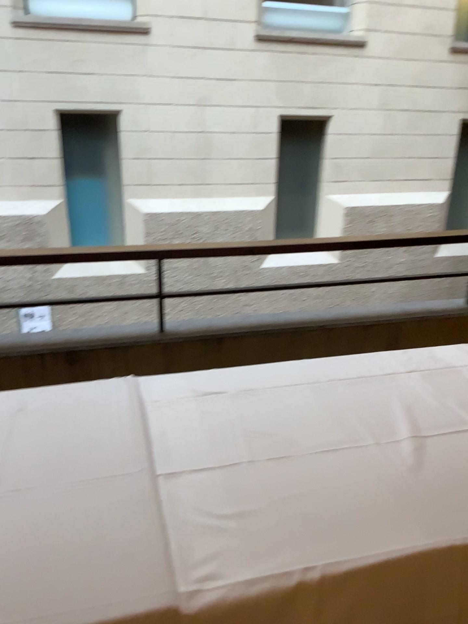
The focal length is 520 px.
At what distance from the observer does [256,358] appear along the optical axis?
265cm

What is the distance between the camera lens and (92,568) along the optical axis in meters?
0.96

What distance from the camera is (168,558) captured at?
0.98 metres

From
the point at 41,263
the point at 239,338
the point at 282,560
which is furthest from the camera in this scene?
the point at 239,338

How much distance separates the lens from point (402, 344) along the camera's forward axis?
9.02 feet

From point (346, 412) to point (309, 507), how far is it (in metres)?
0.41

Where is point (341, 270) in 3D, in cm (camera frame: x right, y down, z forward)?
(59, -19, 281)

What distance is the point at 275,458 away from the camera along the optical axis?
127 cm

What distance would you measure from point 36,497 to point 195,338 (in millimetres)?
1542

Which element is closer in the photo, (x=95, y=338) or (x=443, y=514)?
(x=443, y=514)

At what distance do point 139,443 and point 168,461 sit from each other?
101 millimetres

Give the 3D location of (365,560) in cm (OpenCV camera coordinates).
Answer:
(25, 49, 99)

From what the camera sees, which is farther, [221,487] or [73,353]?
[73,353]

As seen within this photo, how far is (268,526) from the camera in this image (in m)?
1.06

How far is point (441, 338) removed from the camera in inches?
108

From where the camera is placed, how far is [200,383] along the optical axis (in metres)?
1.60

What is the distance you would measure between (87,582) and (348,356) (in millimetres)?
1136

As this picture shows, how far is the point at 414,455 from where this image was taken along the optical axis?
4.19 ft

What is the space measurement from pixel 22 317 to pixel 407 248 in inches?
79.1

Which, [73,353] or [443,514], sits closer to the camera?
[443,514]

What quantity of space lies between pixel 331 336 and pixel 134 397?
4.96ft

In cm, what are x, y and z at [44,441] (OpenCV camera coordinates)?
(-48, 34, 130)

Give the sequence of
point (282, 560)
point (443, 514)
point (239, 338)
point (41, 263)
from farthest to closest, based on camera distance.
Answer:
point (239, 338), point (41, 263), point (443, 514), point (282, 560)
